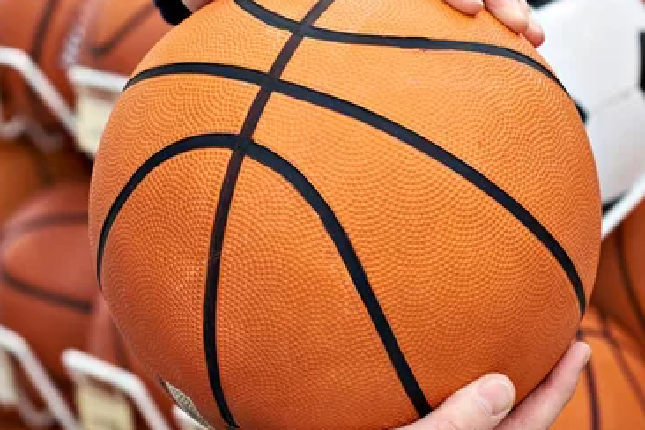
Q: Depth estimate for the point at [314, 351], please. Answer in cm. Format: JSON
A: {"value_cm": 98.9}
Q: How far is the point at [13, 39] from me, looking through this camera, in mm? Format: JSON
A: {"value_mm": 1707}
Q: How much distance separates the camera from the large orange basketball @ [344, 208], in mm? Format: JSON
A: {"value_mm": 988}
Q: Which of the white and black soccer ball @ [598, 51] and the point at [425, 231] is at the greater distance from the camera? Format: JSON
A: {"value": "white and black soccer ball @ [598, 51]"}
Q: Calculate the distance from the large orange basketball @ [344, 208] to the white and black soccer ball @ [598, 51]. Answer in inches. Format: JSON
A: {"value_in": 13.7}
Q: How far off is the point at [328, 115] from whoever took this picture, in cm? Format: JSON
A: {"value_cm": 100.6}
